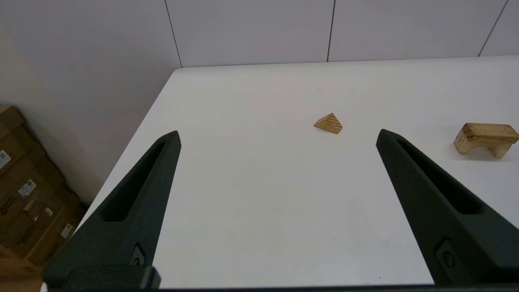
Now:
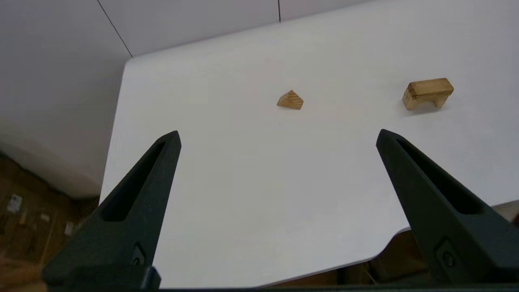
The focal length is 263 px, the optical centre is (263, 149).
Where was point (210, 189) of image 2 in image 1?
[226, 189]
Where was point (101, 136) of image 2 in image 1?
[130, 139]
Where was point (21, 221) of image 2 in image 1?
[26, 207]
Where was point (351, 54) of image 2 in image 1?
[397, 96]
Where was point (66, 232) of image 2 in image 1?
[64, 233]
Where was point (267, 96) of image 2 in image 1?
[305, 117]
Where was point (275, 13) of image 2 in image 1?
[324, 52]
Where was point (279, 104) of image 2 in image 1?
[316, 125]
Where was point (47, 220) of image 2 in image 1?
[49, 214]
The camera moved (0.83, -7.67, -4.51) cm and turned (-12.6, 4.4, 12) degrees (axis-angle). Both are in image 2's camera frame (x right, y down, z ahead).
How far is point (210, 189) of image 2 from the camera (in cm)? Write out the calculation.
Match in image 1: (226, 189)
Lens distortion: small
With the camera's turn undone = (226, 189) rotated by (12.6, -4.4, -12) degrees = (209, 140)
Shift in y = 140 - 189 = -49 px
Pixels from centre = 140 - 149 = -9 px
Depth = (focal length * move down - pixels from centre * move ahead) / shift = (263 * (-7.67) - (-9) * (-4.51)) / (-49) = (-2017.21 - 40.59) / (-49) = -2057.8 / (-49) = 42.0 cm
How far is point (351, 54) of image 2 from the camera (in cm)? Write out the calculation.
Match in image 1: (397, 96)
Lens distortion: small
With the camera's turn undone = (397, 96) rotated by (12.6, -4.4, -12) degrees = (362, 9)
Shift in y = 9 - 54 = -45 px
Pixels from centre = 9 - 149 = -140 px
Depth = (focal length * move down - pixels from centre * move ahead) / shift = (263 * (-7.67) - (-140) * (-4.51)) / (-45) = (-2017.21 - 631.4) / (-45) = -2648.61 / (-45) = 58.9 cm
